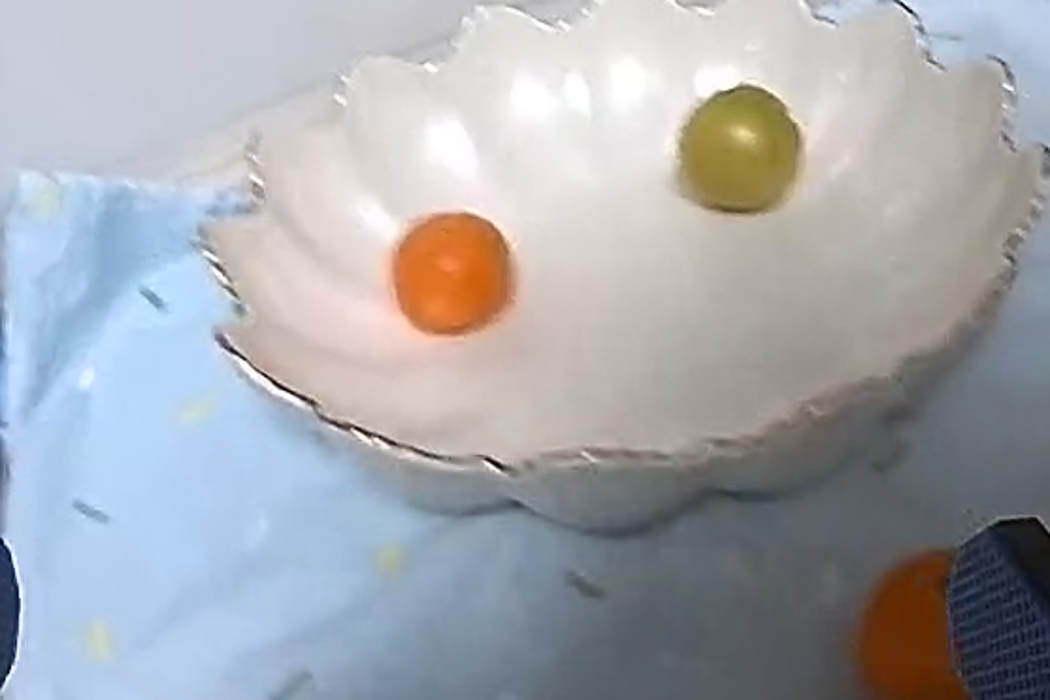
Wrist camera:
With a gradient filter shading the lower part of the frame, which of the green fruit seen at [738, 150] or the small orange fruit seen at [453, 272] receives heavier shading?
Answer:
the small orange fruit
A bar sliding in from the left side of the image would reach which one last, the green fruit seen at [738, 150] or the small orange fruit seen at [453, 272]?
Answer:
the green fruit
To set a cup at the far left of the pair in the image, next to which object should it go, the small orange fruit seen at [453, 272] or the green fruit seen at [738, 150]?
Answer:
the small orange fruit
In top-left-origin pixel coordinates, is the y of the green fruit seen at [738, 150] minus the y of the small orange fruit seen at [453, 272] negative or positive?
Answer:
negative
